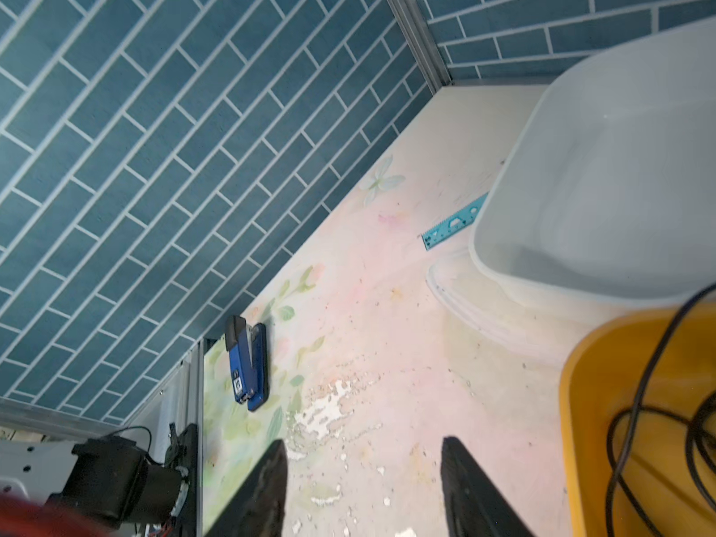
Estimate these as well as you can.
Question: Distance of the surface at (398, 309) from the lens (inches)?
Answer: about 14.4 inches

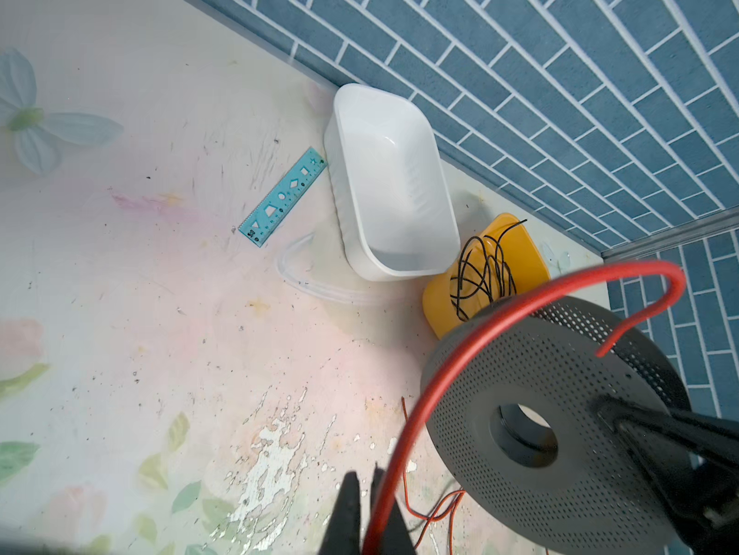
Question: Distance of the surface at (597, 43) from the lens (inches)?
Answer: about 17.4 inches

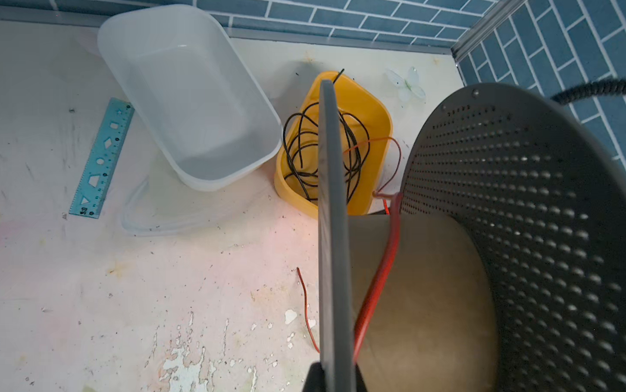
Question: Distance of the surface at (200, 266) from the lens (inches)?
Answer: about 16.1 inches

